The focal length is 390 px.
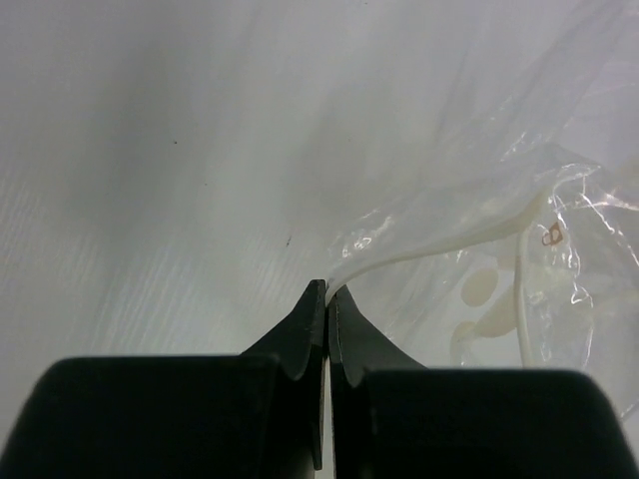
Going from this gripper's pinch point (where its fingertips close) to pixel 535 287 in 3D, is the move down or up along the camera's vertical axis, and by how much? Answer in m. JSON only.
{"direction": "down", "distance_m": 0.027}

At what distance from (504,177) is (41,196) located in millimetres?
322

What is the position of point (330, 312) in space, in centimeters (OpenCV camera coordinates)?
(0.2, 2.1, 11.3)

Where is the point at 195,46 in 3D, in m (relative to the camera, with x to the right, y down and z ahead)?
(-0.068, -0.102, 0.204)

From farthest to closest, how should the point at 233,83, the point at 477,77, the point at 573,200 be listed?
the point at 573,200, the point at 477,77, the point at 233,83

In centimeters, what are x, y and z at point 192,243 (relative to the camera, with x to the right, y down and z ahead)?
(-7.3, 0.2, 21.4)

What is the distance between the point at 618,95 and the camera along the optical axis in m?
0.384

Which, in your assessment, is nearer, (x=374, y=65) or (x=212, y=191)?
(x=212, y=191)

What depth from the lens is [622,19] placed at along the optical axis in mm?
375

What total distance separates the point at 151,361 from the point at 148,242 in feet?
0.612

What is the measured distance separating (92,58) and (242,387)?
0.685ft

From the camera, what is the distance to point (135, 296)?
0.204 meters

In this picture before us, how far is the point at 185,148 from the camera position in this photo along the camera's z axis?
0.680 feet

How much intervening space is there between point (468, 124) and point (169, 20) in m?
0.215

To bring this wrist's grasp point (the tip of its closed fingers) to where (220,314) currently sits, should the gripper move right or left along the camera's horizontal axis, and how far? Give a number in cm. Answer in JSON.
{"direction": "left", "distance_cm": 6.1}

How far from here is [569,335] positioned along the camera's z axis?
0.399 meters

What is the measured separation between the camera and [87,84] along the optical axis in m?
0.185

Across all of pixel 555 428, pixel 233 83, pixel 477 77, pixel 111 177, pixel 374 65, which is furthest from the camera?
pixel 477 77

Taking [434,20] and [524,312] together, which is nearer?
[434,20]

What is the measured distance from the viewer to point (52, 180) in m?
0.182

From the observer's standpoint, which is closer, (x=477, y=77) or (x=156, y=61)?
(x=156, y=61)

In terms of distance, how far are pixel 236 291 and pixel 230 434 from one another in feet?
0.668

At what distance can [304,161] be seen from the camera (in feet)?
0.783

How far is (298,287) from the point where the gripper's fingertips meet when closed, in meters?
0.100

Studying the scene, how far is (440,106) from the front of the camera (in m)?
0.282

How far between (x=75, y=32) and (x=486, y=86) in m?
0.272

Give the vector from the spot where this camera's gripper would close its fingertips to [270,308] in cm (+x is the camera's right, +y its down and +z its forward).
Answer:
(-3.4, 2.3, 9.0)
